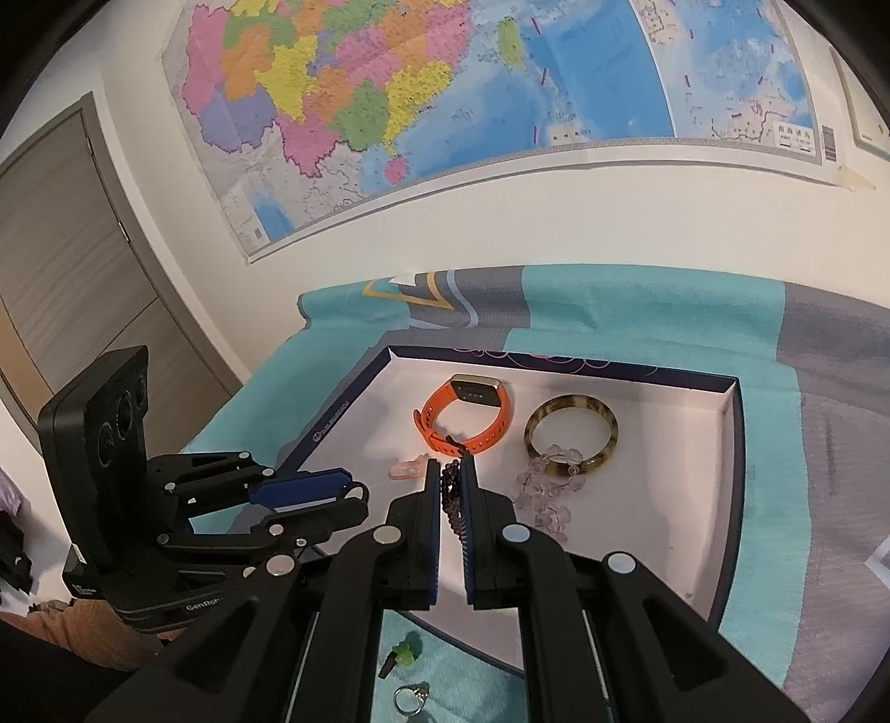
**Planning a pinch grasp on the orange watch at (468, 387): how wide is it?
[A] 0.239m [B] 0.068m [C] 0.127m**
[B]

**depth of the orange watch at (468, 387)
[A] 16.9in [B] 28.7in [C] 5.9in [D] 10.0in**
[D]

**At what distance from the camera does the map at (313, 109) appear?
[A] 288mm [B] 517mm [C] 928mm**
[A]

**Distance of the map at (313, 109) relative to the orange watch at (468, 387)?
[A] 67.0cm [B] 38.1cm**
[B]

